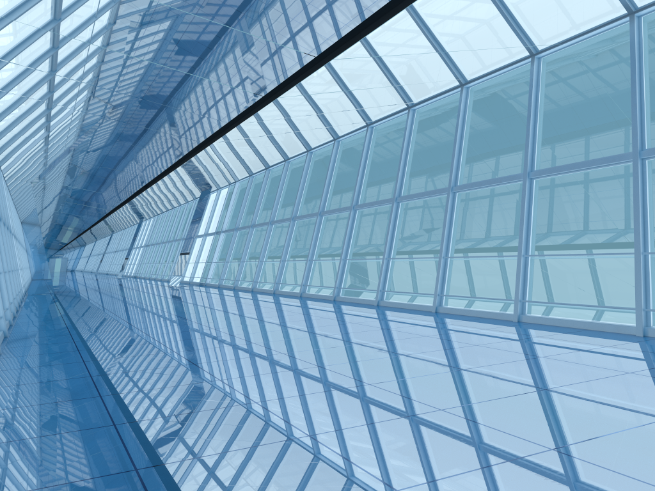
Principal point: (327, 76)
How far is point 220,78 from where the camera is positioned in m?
8.39

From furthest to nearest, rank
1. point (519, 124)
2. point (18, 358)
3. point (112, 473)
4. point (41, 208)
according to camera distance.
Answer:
point (519, 124)
point (41, 208)
point (18, 358)
point (112, 473)

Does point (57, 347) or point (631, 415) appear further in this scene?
point (57, 347)

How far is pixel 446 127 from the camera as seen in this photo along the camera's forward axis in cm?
4931

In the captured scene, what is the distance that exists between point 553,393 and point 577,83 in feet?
191

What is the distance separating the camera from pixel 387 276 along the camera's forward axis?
11774 millimetres

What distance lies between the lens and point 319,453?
3007mm

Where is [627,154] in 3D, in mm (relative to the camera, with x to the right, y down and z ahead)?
(4229, 1093, 7627)

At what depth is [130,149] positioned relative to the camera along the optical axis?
45.4ft

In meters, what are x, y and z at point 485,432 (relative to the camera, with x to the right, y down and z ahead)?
(0.95, 2.14, 3.26)

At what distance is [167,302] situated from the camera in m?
14.6

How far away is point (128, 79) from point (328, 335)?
16.7 feet

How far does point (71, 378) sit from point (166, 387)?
1206 mm

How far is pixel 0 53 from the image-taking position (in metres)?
8.77

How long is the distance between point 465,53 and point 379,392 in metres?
5.56

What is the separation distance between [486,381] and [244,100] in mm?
5792

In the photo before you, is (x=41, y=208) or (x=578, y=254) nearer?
(x=578, y=254)

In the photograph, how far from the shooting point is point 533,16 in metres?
7.34

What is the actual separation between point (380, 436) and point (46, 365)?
14.7 ft

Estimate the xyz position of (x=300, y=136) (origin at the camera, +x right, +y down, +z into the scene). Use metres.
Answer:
(-0.72, 1.59, 14.39)

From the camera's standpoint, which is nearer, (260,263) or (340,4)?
(340,4)

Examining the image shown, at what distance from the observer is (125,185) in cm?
1923

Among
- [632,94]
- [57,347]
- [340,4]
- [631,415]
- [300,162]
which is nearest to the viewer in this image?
[631,415]
